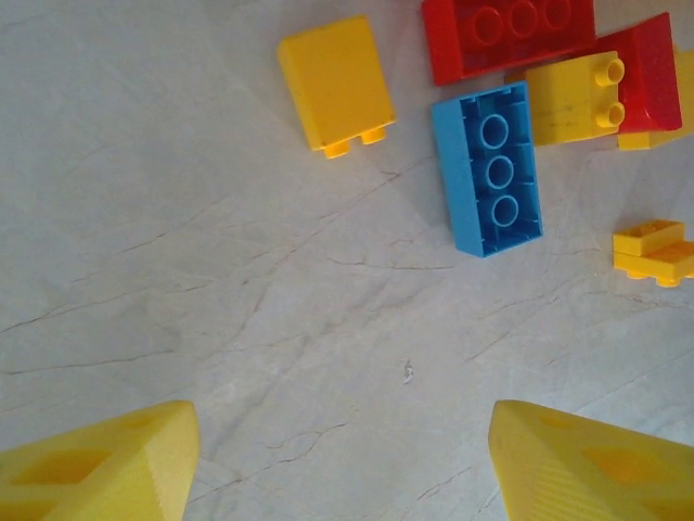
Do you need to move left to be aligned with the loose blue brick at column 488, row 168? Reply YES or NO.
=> NO
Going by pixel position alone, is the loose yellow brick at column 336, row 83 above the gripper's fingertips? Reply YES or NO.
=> YES
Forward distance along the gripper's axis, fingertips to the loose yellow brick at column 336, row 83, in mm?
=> 93mm
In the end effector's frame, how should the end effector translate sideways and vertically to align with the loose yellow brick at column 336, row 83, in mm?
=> left 2mm, up 63mm
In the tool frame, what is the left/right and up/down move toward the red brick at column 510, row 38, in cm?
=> right 6.4cm, up 7.8cm
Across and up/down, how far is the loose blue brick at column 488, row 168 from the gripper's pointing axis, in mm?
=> right 57mm, up 32mm
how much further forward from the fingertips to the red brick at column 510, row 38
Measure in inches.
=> 4.4in
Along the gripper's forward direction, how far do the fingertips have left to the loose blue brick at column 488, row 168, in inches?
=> 3.8in
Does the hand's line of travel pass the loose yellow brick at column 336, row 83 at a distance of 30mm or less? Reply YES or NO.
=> NO
